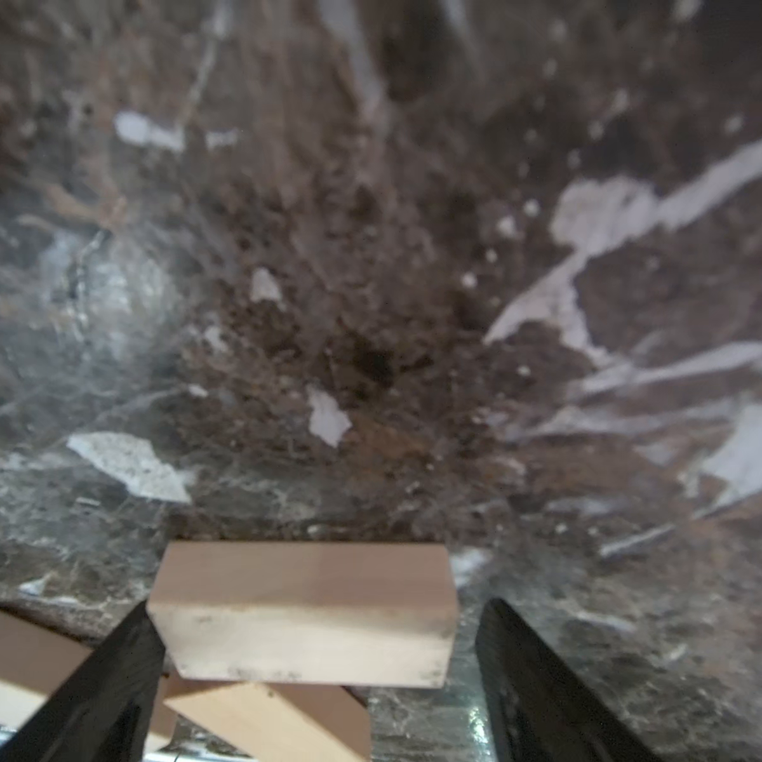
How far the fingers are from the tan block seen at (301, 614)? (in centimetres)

about 1.8 centimeters

